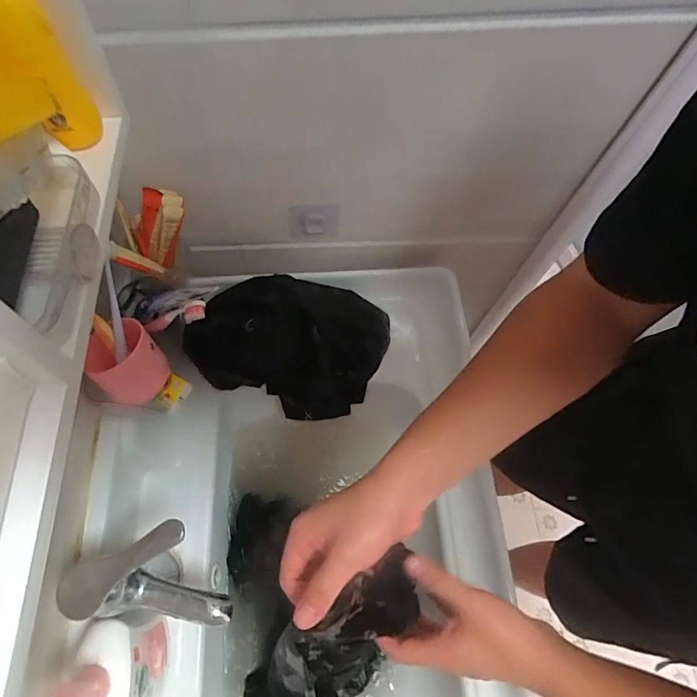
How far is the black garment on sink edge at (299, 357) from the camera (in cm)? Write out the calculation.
Edges: (182, 348), (388, 348)
Physical span ≈ 29.4 cm
Span in the image = 388 - 182 = 206 px
Focal length ≈ 450 px
Depth = focal length · physical span / span in the image = 450 · 29.4 / 206 = 64.2 cm
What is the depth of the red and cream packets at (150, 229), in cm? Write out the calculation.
Edges: (147, 186), (147, 272)
Physical span ≈ 10.5 cm
Span in the image = 272 - 186 = 86 px
Depth = focal length · physical span / span in the image = 450 · 10.5 / 86 = 54.9 cm
